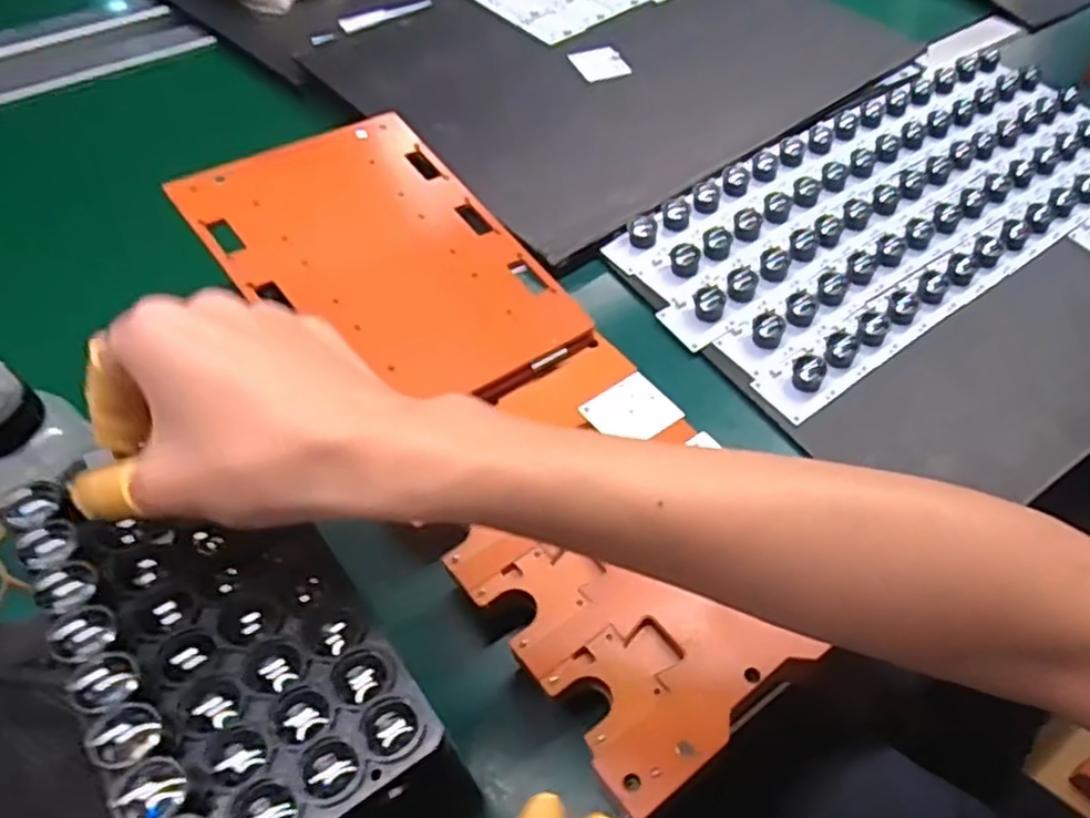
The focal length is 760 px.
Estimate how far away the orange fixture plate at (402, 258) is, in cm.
47.3
